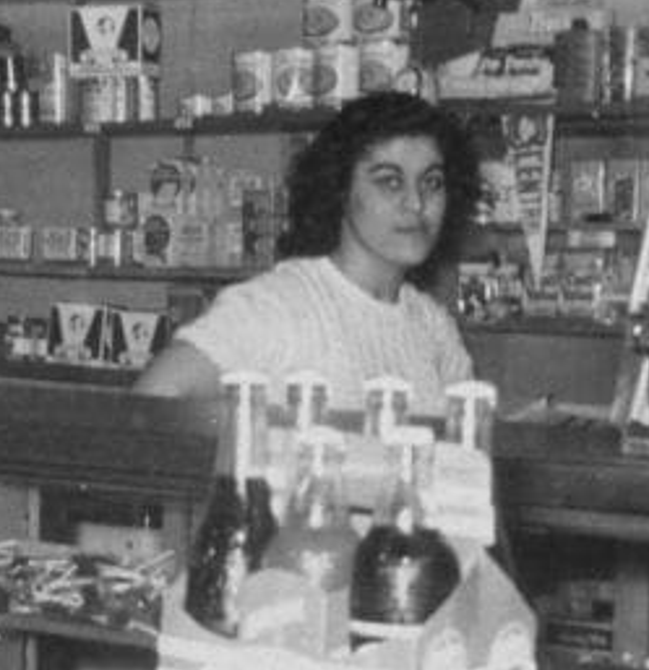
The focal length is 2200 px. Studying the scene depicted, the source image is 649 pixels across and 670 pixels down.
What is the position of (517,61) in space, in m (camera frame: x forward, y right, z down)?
(5.28, 0.46, -0.65)

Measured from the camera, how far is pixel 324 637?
133 cm

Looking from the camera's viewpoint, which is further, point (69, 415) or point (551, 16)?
point (551, 16)

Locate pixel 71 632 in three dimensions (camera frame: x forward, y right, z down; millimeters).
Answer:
(3003, -347, 407)

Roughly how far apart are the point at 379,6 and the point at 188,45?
3.22 feet

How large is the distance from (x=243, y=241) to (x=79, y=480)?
2.98m

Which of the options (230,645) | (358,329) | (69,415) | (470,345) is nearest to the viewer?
(230,645)

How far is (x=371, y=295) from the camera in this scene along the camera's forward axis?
4191mm

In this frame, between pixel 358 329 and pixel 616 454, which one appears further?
pixel 358 329

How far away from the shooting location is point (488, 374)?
5.51 metres

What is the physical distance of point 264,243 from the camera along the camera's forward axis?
18.7 ft

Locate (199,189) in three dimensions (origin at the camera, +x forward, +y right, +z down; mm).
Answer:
(5886, -333, -387)

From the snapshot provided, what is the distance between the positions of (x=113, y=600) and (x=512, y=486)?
34.1 inches

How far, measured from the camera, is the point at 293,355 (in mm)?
3904

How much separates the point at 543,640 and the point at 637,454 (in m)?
0.26

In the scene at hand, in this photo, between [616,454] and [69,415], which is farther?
[69,415]

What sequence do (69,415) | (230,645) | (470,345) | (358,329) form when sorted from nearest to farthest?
(230,645)
(69,415)
(358,329)
(470,345)

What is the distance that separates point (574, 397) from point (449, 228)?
0.65 metres

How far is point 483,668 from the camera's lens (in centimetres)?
137

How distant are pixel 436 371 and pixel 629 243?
4.07 ft

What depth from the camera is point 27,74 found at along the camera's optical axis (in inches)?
249

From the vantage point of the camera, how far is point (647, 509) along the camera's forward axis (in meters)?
2.23

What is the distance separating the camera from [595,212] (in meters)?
5.28
